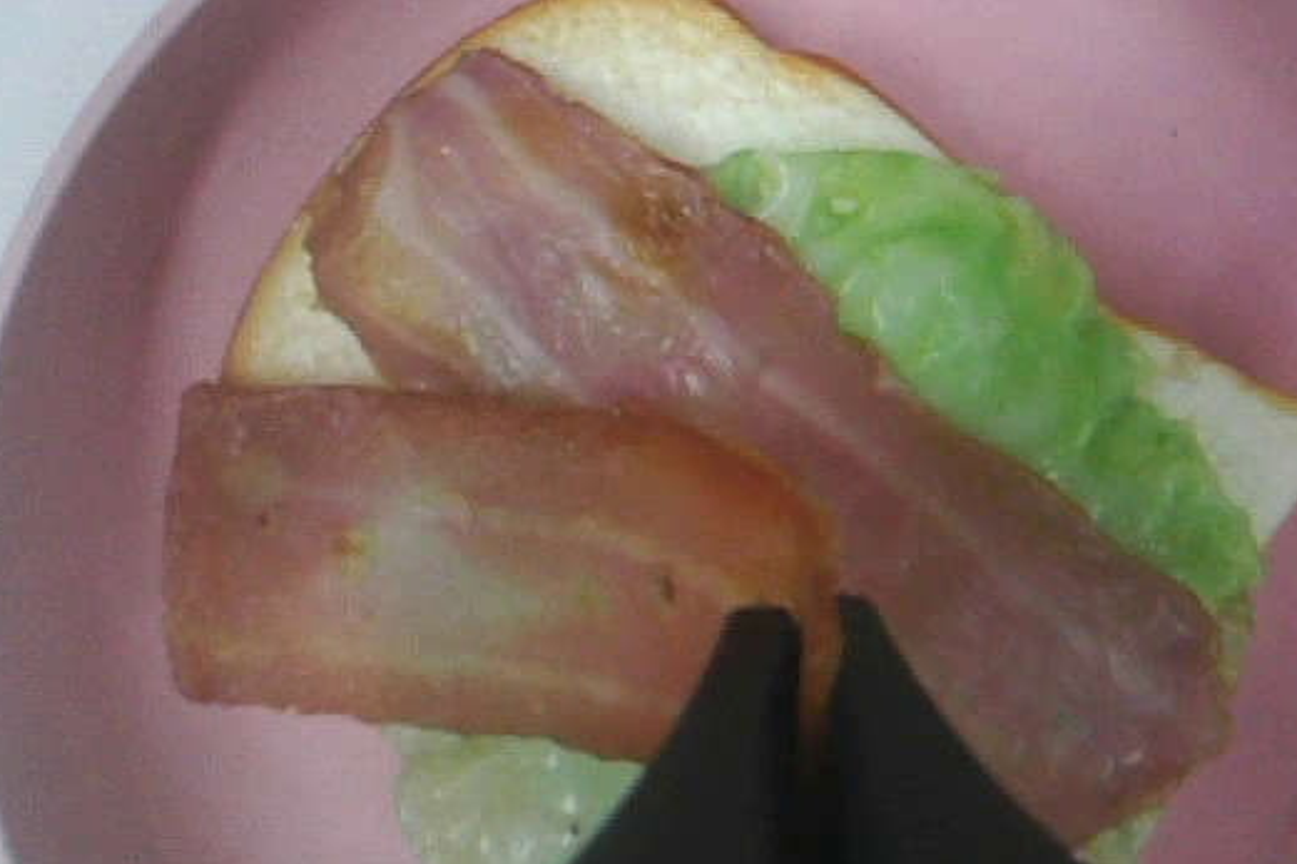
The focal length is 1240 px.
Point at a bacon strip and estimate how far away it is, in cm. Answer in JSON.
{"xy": [506, 242], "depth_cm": 15.7}
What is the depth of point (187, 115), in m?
0.163
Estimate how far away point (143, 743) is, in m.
0.170
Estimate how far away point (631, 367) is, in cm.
15.5
